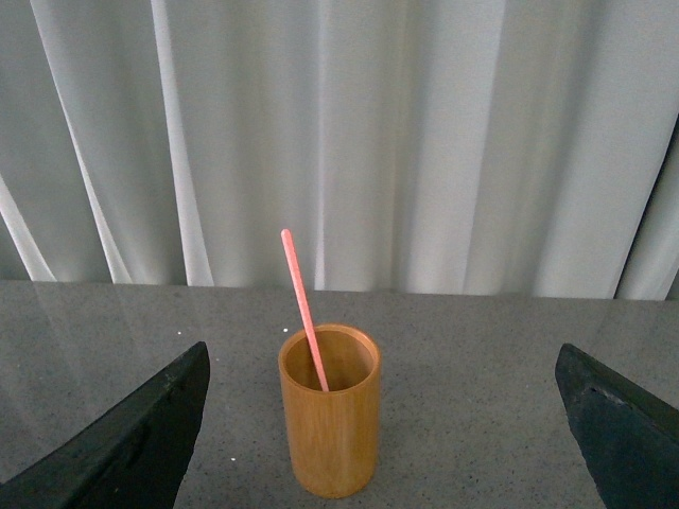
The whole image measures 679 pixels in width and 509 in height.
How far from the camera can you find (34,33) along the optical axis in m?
0.507

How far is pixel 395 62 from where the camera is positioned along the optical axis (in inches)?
19.57

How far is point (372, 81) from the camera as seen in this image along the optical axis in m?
0.496

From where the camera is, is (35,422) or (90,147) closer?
(35,422)

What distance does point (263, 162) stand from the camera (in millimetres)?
580

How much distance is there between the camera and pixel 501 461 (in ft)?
1.306

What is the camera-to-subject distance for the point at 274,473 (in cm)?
39.0

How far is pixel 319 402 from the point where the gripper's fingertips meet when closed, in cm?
22.5

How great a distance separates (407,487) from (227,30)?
1.700 ft

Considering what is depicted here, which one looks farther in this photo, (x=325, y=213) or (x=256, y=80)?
(x=325, y=213)

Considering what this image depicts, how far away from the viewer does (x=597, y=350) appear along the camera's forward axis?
538 mm

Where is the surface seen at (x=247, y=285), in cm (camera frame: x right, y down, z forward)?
(-14.7, 4.1, 67.4)

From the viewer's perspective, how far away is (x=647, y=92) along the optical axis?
1.598ft

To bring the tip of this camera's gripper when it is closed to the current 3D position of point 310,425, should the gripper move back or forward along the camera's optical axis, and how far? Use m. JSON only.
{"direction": "forward", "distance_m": 0.224}

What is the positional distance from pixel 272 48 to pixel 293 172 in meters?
0.158

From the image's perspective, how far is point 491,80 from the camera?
480mm

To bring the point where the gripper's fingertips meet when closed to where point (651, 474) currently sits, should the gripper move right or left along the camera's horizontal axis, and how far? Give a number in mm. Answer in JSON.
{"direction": "right", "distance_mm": 46}

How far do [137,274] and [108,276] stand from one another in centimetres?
6.9

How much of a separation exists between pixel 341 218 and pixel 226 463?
33.5 centimetres

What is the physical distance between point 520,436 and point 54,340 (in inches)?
22.90

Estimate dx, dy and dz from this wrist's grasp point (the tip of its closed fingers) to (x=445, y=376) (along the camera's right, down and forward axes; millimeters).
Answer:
(115, 115, 396)

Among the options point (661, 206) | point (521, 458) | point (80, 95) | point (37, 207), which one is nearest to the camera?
point (521, 458)

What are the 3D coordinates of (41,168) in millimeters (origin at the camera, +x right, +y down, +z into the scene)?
(-422, -130, 592)

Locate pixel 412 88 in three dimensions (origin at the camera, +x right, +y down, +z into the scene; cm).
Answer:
(8.9, -21.1, 51.8)

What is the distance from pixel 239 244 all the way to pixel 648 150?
21.96 inches

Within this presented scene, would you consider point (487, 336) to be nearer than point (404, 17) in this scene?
No

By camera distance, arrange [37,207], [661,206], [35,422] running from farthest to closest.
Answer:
[37,207], [661,206], [35,422]
